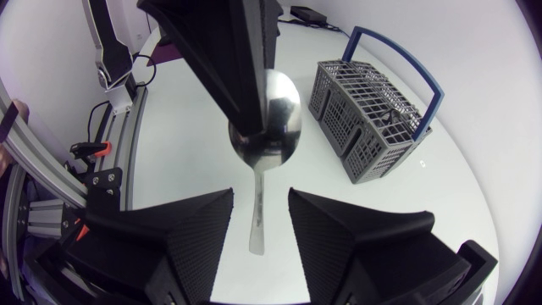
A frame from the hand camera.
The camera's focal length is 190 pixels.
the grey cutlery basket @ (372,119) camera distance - 245 mm
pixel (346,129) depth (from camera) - 306 mm
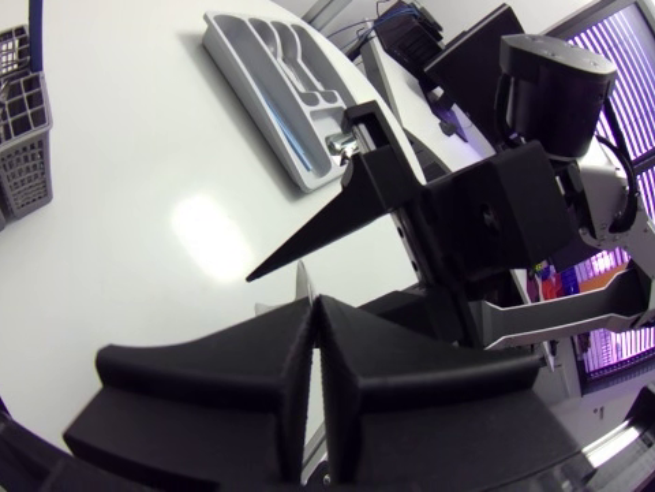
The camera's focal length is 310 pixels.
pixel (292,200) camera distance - 446 mm
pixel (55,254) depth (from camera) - 208 mm
